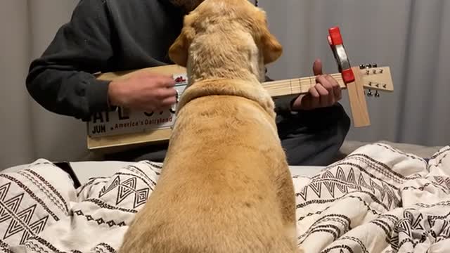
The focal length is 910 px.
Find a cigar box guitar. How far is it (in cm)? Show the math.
Location: (161, 122)
Edge pixels: (87, 126), (389, 72)
Apparent size = sqrt((389 - 87)^2 + (126 - 72)^2) = 307 px
Real size: about 86.0 cm
Depth = focal length * real size / apparent size = 910 * 86.0 / 307 = 254.9 cm
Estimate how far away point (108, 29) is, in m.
2.611
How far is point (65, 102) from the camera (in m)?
2.546
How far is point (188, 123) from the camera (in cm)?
188.0
